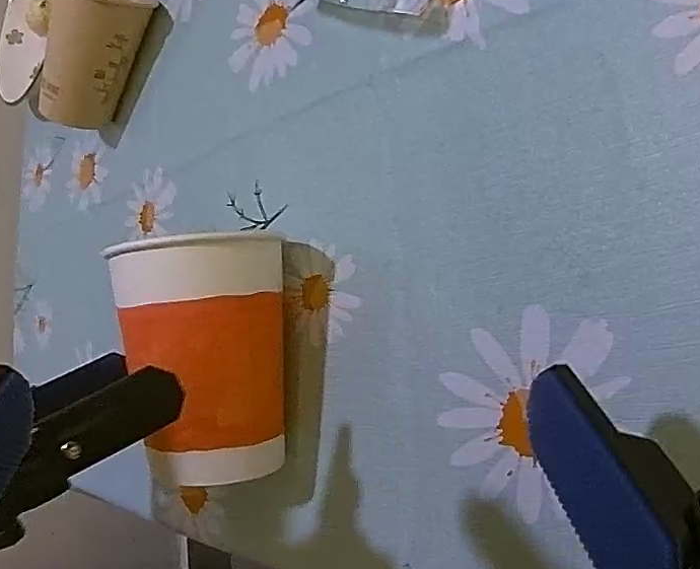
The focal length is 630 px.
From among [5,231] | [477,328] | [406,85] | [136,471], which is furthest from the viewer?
[5,231]

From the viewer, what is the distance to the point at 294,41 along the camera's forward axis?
26.3cm

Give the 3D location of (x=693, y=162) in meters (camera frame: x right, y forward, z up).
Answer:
(0.095, 0.150, 0.030)

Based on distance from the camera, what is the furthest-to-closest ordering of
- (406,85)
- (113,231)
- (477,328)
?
(113,231) → (406,85) → (477,328)

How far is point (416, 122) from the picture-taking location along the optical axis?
0.217 m

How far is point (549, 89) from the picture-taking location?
0.181 m

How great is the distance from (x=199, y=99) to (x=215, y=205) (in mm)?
64

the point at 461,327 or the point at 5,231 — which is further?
the point at 5,231

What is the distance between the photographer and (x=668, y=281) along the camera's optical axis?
15.5cm

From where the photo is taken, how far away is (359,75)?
23.5 cm

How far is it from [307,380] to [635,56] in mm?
168

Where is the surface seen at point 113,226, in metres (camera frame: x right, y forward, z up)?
(-0.148, 0.371, 0.035)

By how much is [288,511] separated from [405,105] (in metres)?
0.169

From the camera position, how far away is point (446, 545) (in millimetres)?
197

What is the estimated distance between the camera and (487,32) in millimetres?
196

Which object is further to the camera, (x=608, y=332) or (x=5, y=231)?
(x=5, y=231)

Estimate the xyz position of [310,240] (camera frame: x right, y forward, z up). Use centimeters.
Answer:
(-1.6, 25.0, 1.7)

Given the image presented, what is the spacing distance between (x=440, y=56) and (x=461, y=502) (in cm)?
15.3

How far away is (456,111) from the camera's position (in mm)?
204

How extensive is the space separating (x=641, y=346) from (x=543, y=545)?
0.219 ft

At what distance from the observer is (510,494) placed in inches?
7.22

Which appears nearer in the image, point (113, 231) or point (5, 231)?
point (113, 231)

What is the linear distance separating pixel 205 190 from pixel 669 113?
22.1cm
